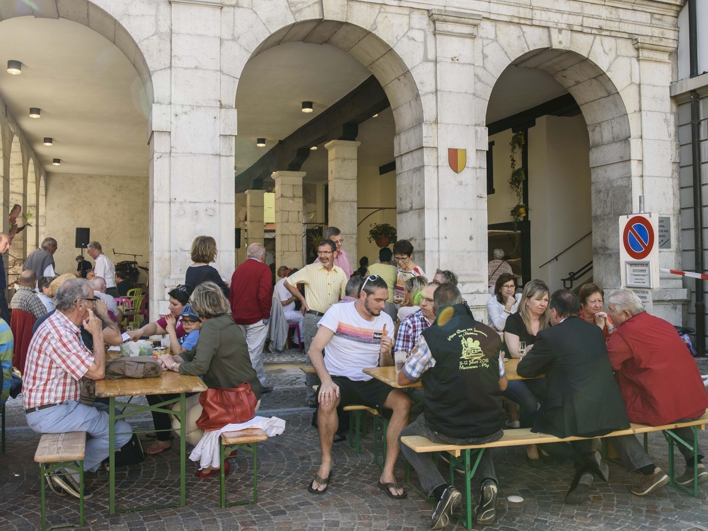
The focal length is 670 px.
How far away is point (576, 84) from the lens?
9.90m

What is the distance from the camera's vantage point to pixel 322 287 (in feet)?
22.8

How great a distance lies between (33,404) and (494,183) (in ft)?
40.2

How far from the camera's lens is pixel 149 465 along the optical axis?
495cm

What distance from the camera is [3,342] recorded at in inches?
187

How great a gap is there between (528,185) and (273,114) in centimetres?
542

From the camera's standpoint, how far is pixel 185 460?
429cm

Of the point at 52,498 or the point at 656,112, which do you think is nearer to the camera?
the point at 52,498

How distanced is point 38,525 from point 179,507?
2.59ft

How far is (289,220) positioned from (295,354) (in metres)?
7.28

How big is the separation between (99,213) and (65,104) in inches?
361

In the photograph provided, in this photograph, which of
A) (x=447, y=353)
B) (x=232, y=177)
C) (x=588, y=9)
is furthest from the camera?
(x=588, y=9)

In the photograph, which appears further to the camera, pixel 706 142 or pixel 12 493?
pixel 706 142

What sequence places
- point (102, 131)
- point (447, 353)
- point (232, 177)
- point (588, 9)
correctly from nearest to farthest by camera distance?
point (447, 353) < point (232, 177) < point (588, 9) < point (102, 131)

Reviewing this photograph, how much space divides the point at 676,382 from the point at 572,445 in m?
0.77

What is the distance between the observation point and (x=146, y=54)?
7.26 meters

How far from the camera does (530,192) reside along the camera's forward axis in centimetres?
1345

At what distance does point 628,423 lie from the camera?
4.16m

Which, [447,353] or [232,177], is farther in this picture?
[232,177]

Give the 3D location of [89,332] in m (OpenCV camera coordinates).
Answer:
(-1.72, 0.43, 4.35)

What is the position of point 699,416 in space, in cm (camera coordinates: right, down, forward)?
(221, 97, 431)

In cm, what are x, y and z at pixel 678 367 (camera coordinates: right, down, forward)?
(206, 65, 427)

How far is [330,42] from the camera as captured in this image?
8.72m
